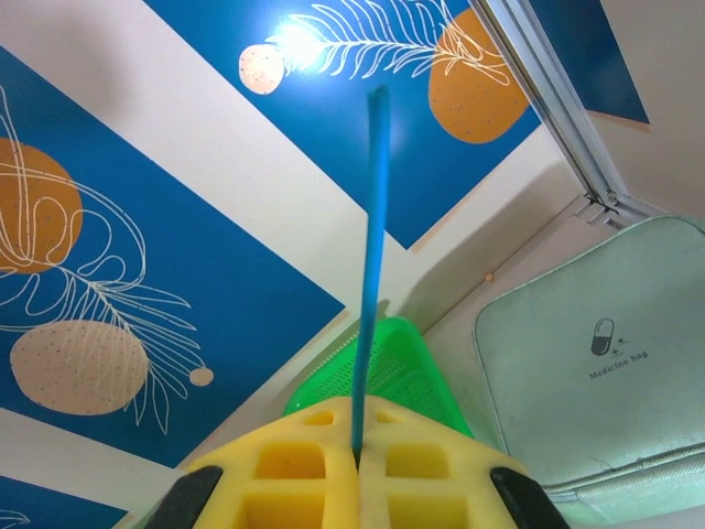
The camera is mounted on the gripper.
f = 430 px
<question>Which is nearest the camera out of pixel 262,327 and pixel 620,262?</question>
<answer>pixel 620,262</answer>
<question>Between pixel 574,247 and pixel 26,204, what's closest to the camera?</question>
<answer>pixel 26,204</answer>
<question>depth of pixel 521,143</question>
<answer>59.2 cm</answer>
<question>Could you tell me how far apart pixel 294,158 and pixel 262,327 really are?</question>
<answer>25.5 cm</answer>
<question>Distance of pixel 294,158 from the lens?</question>
<answer>52.5 cm</answer>
<question>Work out how far pixel 356,133 is from the camera's viewpoint.</question>
<answer>52.8 cm</answer>
